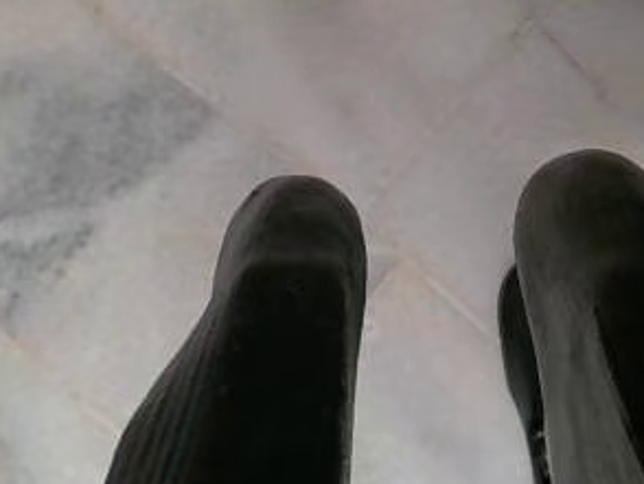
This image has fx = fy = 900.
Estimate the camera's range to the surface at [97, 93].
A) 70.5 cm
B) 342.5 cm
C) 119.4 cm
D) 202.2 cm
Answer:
A)
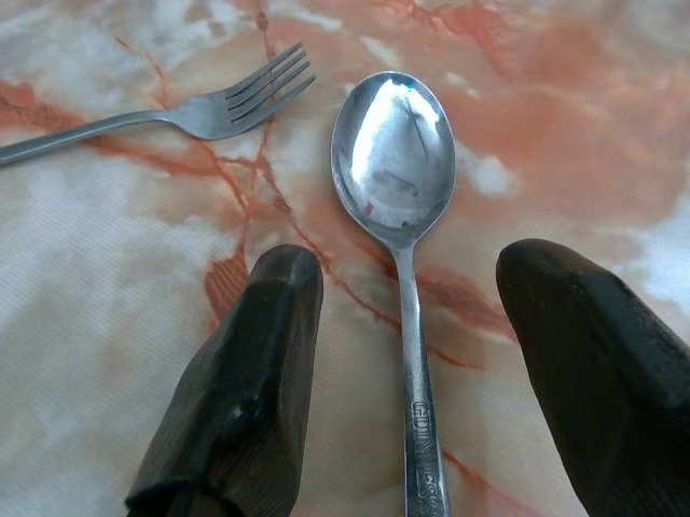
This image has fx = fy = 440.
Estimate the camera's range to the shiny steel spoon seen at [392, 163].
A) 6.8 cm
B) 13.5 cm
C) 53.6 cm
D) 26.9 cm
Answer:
B)
